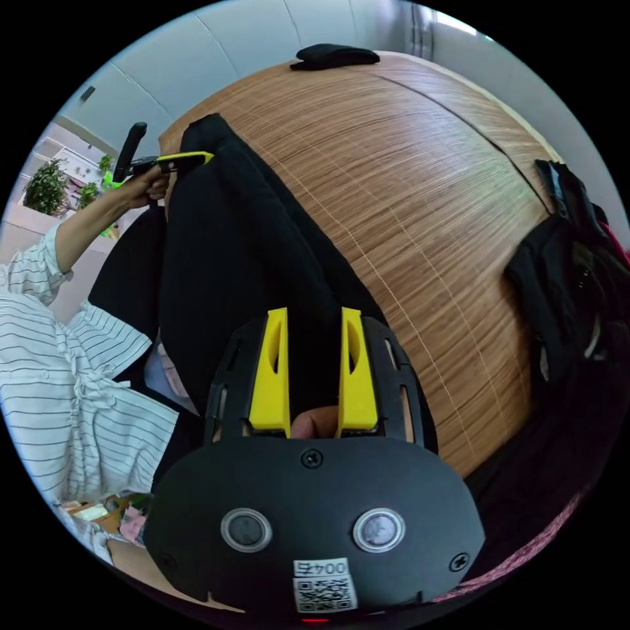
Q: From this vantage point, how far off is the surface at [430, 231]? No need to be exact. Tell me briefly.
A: Close to 0.25 metres.
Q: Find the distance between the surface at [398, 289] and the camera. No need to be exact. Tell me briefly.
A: Around 0.25 metres.
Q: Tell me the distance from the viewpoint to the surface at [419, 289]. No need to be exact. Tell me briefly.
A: Looks like 0.25 metres.
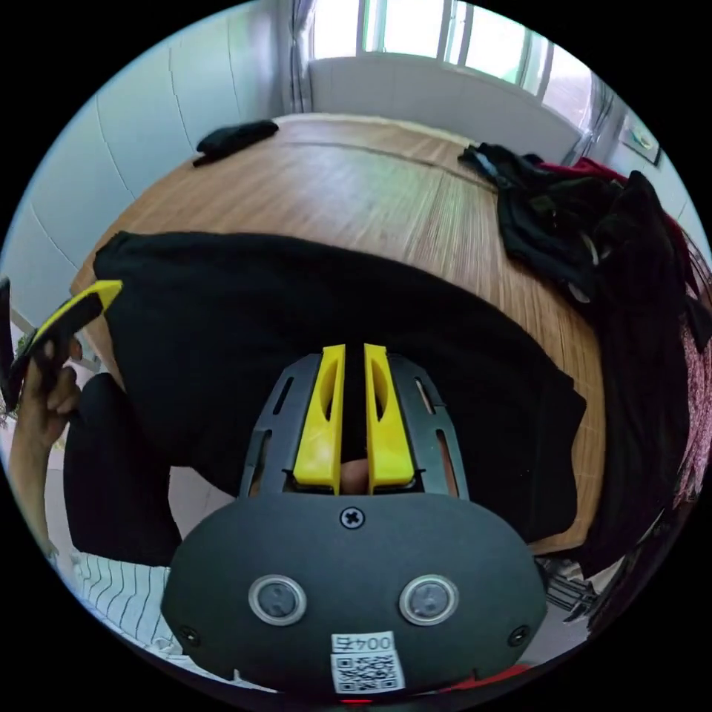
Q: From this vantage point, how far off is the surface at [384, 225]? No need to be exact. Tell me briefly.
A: Close to 0.33 metres.
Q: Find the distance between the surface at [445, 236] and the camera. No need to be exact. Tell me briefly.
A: Around 0.34 metres.
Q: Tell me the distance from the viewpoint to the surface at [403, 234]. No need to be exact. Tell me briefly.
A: Looks like 0.33 metres.
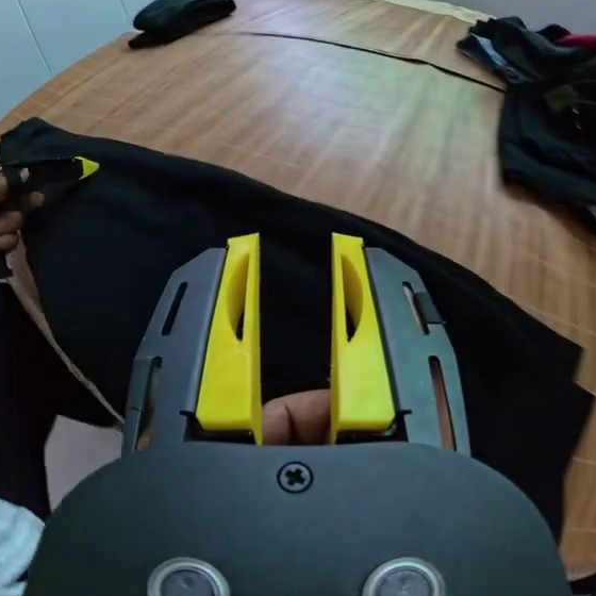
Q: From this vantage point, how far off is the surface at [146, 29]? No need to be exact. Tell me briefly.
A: Close to 0.70 metres.
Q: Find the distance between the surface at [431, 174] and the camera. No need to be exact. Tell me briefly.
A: Around 0.40 metres.
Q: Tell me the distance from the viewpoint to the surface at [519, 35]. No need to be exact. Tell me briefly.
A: Looks like 0.41 metres.
